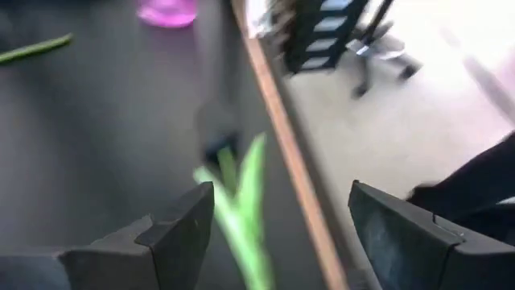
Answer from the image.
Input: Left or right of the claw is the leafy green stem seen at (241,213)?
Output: left
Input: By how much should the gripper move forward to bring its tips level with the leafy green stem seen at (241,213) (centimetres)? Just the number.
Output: 8.0
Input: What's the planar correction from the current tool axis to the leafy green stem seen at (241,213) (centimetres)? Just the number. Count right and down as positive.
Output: (-2.5, 6.5)
